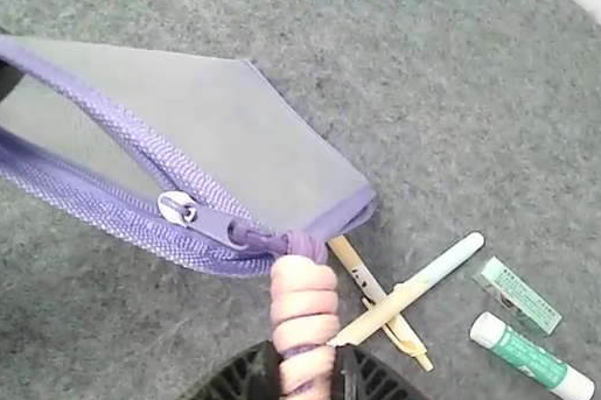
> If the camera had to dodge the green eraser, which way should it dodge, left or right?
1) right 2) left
2
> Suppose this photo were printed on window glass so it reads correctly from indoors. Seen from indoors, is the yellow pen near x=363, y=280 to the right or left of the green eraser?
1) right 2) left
2
